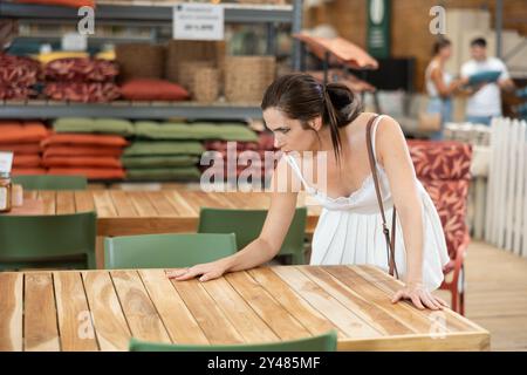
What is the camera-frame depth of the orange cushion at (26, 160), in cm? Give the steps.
Edge pixels: (13, 160), (41, 162)
Actual span parallel to the image plane ≈ 17.1 cm
Span in pixels = √((41 − 13)² + (162 − 160)²) = 28 px
Focal length ≈ 920 px
Depth = focal length × actual span / span in pixels = 920 × 17.1 / 28 = 561.9 cm
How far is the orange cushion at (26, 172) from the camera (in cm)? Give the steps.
Edge pixels: (11, 171), (46, 171)
Actual span parallel to the image plane ≈ 21.2 cm
Span in pixels = 46 − 11 = 35 px
Depth = focal length × actual span / span in pixels = 920 × 21.2 / 35 = 557.3 cm
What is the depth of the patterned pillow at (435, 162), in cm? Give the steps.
Edge pixels: (410, 154), (472, 156)
Actual span parallel to the image plane ≈ 34.4 cm
Span in pixels = √((472 − 410)² + (156 − 154)²) = 62 px
Depth = focal length × actual span / span in pixels = 920 × 34.4 / 62 = 510.5 cm
